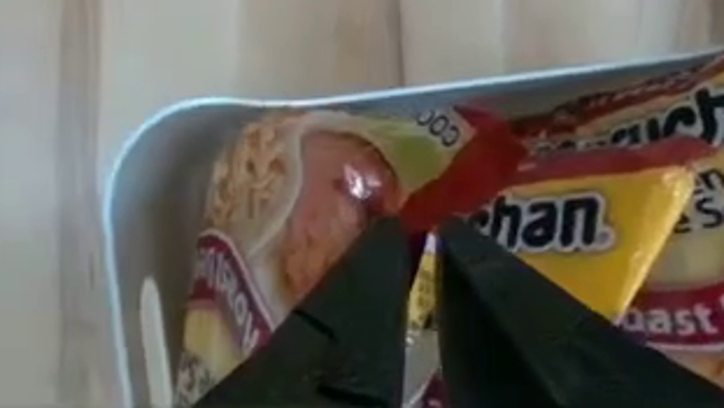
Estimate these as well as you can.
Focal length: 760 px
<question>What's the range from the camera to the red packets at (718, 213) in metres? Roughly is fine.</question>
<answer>In this image, the depth of the red packets at (718, 213) is roughly 0.18m.</answer>
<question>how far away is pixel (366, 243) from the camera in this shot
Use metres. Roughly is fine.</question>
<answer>Relative to the camera, pixel (366, 243) sits at a depth of 0.10m.</answer>
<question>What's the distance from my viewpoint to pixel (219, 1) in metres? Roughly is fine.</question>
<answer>In this image, the depth of pixel (219, 1) is roughly 0.24m.</answer>
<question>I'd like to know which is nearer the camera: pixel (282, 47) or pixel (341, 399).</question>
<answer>In this photo, of pixel (282, 47) and pixel (341, 399), the one closer to the camera is pixel (341, 399).</answer>
